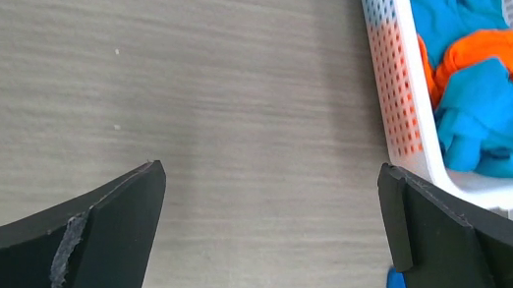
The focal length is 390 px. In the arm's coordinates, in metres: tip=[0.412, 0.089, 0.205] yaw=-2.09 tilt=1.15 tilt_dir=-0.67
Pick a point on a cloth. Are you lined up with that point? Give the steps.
Cloth: at (499, 128)
Going straight down, the gripper lands at: (206, 203)
Error right in the image: about 0.225 m
Error up in the image: about 0.062 m
Image right, in the arm's axes = (cos(yaw), sin(yaw)) = (cos(-2.09), sin(-2.09)) = (-0.496, -0.868)
Image up, in the arm's axes = (-sin(yaw), cos(yaw)) = (0.868, -0.496)
Move = error right * image right + error up * image up = 0.225 * (-0.496, -0.868) + 0.062 * (0.868, -0.496) = (-0.058, -0.226) m
Goal = tip + move = (0.412, 0.089) + (-0.058, -0.226) = (0.354, -0.137) m
Length of the move = sqrt((-0.058)^2 + (-0.226)^2) = 0.233 m
Lined up (within 0.02 m)? 0.233 >= 0.02, so no
